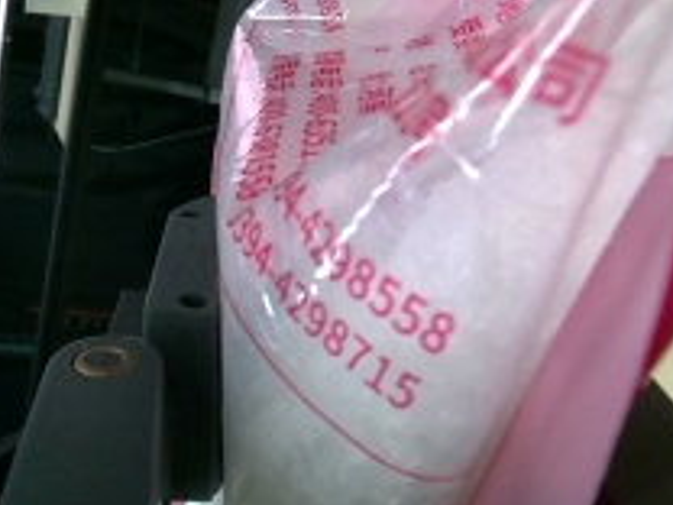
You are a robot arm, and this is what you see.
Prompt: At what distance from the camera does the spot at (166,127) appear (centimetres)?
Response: 178.4

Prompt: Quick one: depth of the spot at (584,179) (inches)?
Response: 2.2

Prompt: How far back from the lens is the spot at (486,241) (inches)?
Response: 2.3

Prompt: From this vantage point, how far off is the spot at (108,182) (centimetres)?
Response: 181.8

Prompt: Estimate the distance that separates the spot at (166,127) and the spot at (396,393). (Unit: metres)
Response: 1.809

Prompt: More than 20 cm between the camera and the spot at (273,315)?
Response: no

